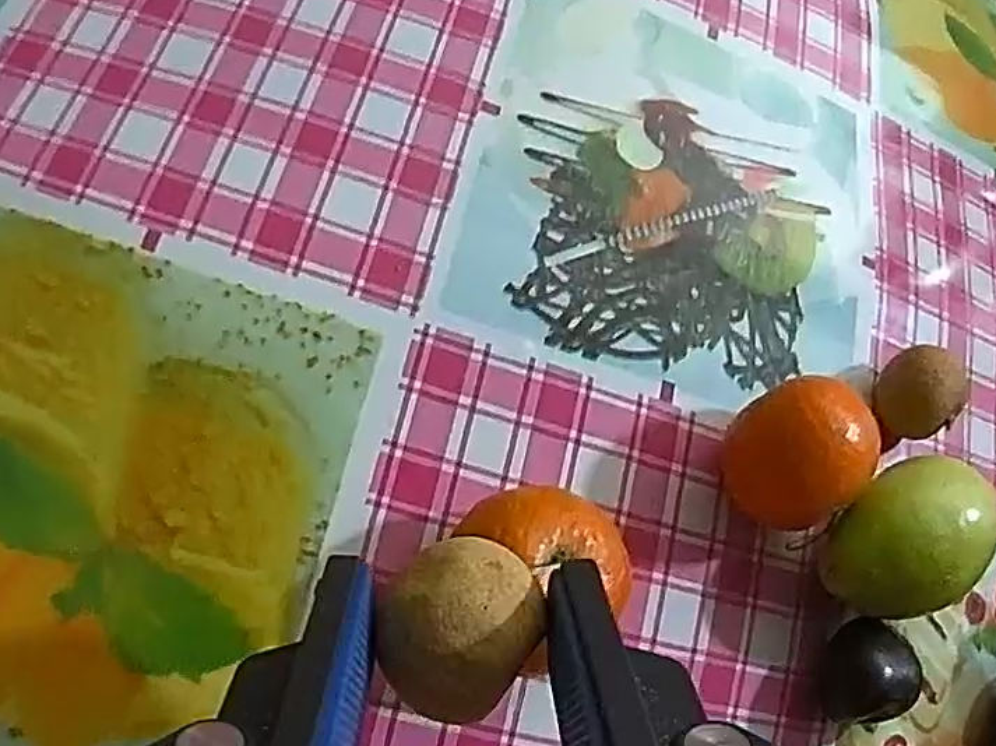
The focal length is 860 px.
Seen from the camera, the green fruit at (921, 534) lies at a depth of seventeen centimetres.
